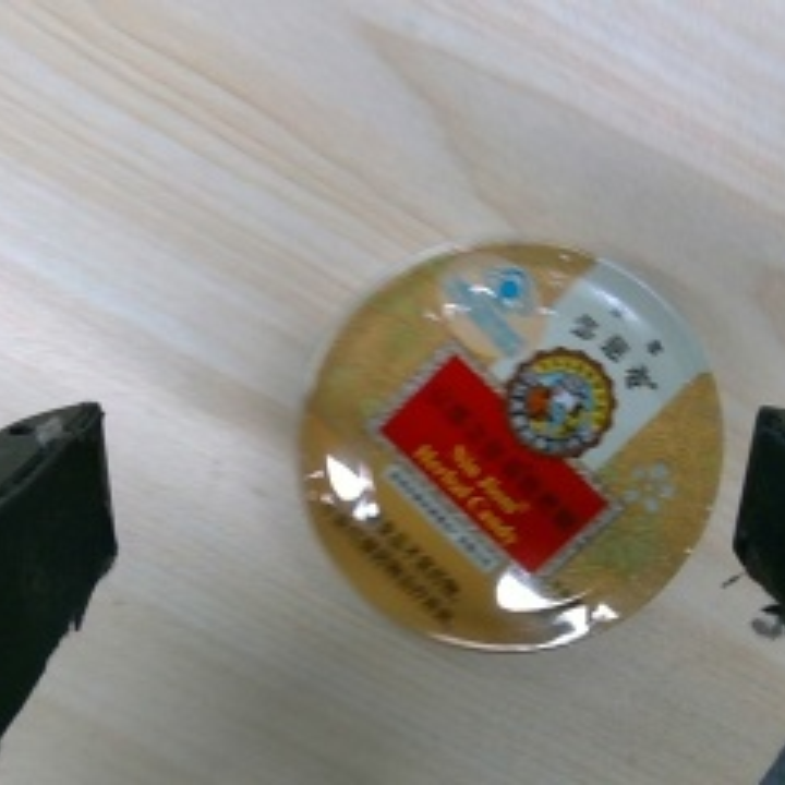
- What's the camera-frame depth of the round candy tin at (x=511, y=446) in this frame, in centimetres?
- ~11.9 centimetres
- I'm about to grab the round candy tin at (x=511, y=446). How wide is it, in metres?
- ~0.070 metres
